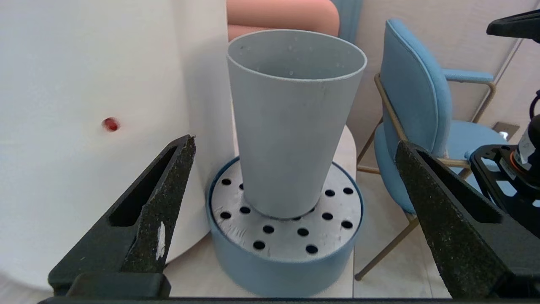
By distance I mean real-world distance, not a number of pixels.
**Question:** Tell me the distance between pixel column 159, row 203 and pixel column 365, row 177. Tell me briefly.
**Answer:** Close to 55.7 inches.

**Question:** Checking: how far is pixel column 105, row 277 from pixel column 503, row 51? Answer in a sentence.
**Answer:** They're about 52.1 inches apart.

**Question:** Order pixel column 368, row 90 and pixel column 105, row 277 by distance to the camera: which is closest? Answer in a sentence.
**Answer:** Pixel column 105, row 277 is closer.

